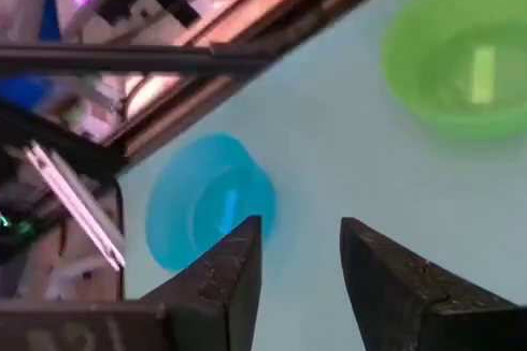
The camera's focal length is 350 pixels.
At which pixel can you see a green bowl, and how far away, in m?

486,56, 0.24 meters

